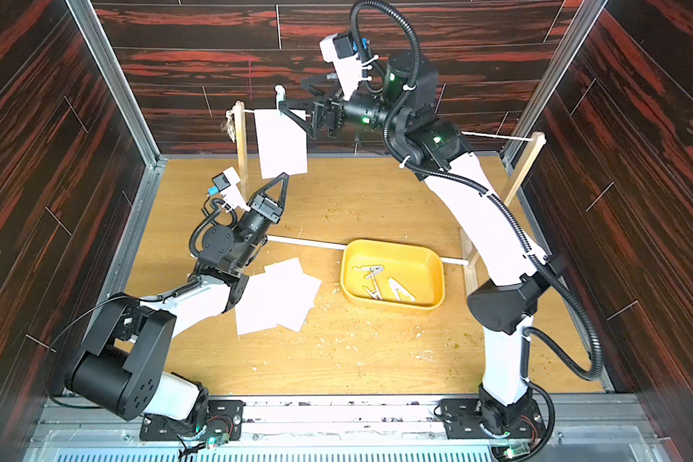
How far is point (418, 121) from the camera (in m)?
0.531
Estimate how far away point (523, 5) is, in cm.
87.2
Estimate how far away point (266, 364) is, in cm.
82.5
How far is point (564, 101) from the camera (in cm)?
99.8
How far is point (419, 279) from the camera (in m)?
0.944
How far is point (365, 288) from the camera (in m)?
0.918
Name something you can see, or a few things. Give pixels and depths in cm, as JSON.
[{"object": "yellow plastic tray", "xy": [383, 273], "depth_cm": 96.1}]
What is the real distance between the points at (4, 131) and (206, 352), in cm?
59.8
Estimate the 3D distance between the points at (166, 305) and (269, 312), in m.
0.426
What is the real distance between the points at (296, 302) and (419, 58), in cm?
66.0
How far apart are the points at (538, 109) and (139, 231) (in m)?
1.215
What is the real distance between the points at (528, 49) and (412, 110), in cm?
66.4
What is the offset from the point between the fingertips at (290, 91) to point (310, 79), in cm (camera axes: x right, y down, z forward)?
3.4, -2.7, 2.1
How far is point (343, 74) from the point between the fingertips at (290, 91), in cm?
11.1
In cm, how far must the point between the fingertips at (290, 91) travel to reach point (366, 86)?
13.3
